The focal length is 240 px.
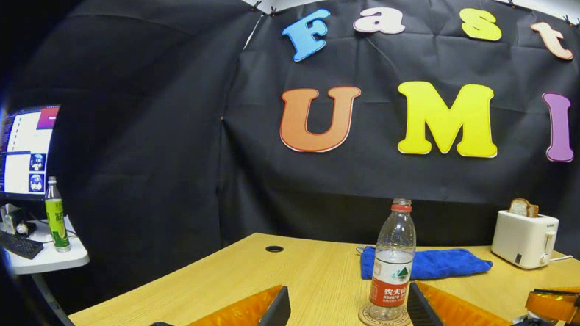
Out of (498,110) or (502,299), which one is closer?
(502,299)

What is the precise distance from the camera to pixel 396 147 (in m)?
0.707

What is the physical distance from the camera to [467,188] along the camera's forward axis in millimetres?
581

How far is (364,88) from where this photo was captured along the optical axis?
2.610 ft

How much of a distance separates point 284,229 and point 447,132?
686 mm

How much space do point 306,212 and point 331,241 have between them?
145mm

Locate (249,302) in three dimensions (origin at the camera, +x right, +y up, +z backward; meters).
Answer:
(-0.029, -0.086, -0.111)

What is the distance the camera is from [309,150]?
2.725 ft

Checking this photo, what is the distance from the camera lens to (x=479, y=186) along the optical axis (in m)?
0.562

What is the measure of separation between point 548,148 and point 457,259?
60.9 centimetres

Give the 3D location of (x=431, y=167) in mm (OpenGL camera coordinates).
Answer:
(445, -7, -647)

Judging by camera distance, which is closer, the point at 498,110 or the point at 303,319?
the point at 303,319

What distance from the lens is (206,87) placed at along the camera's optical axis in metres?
0.898

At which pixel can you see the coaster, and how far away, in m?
(384, 319), 0.250 m

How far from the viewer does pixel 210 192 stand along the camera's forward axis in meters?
0.886

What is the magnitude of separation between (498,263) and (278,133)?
0.871 meters

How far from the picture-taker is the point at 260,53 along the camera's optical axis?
40.08 inches
